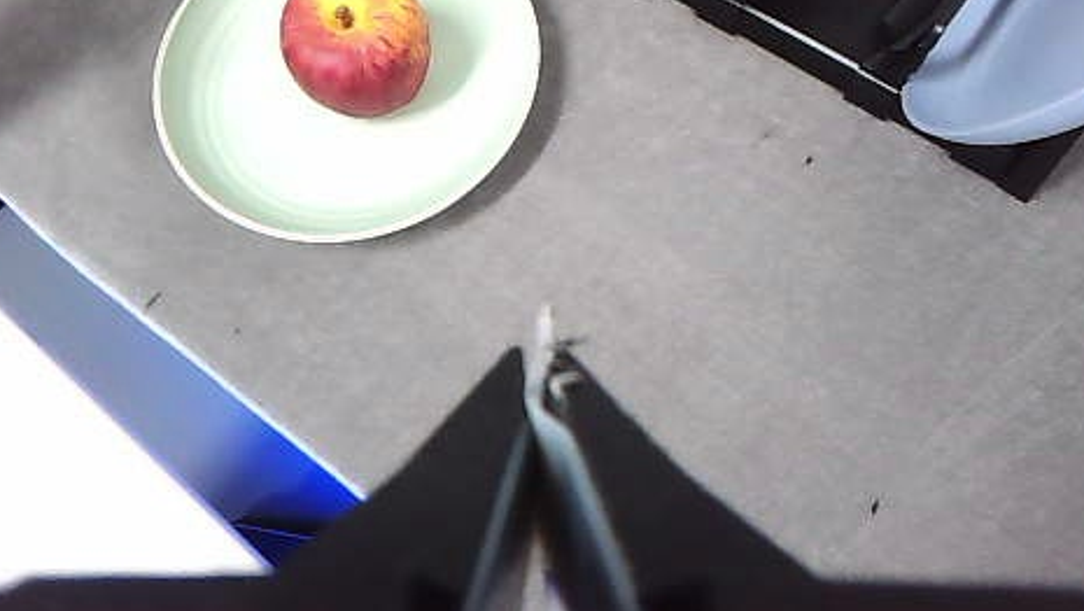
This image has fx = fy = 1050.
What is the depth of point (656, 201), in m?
0.519
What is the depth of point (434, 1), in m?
0.576
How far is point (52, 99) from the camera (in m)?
0.569
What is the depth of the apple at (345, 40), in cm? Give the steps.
True size ≈ 7.0 cm
Edge pixels: (280, 40), (427, 40)
Size in the image = 427 − 280 = 147 px
Distance = focal length × true size ÷ size in the image = 1050 × 7.0 ÷ 147 = 50.0 cm
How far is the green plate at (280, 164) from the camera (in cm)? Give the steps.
True size ≈ 19.7 cm
Edge pixels: (155, 73), (537, 73)
Size in the image = 537 − 155 = 382 px
Distance = focal length × true size ÷ size in the image = 1050 × 19.7 ÷ 382 = 54.1 cm
